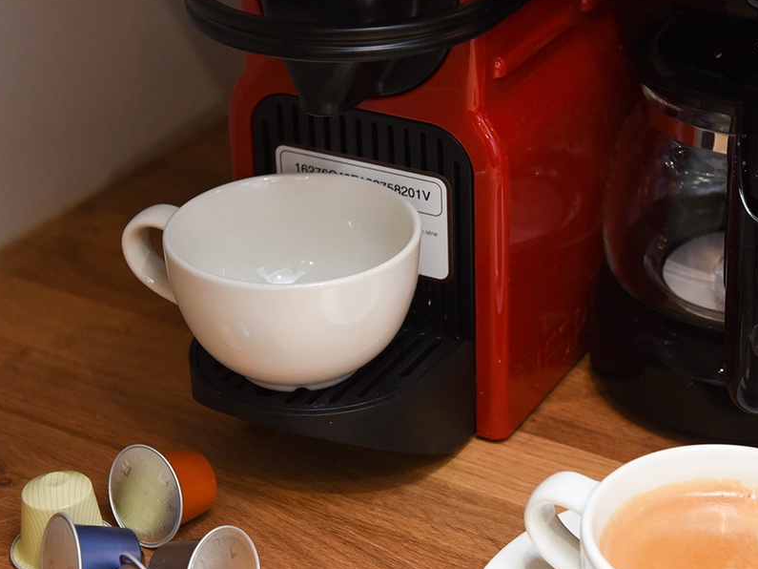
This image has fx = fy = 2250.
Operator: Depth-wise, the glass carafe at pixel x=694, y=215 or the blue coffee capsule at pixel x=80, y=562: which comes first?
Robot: The nearer one is the blue coffee capsule.
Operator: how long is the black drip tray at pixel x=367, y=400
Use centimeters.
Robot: It's 9.6 cm long.
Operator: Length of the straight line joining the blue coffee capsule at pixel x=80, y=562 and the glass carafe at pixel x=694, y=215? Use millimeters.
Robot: Looks like 259 mm.
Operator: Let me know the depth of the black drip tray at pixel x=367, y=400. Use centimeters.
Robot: I'd say 75.7 cm.
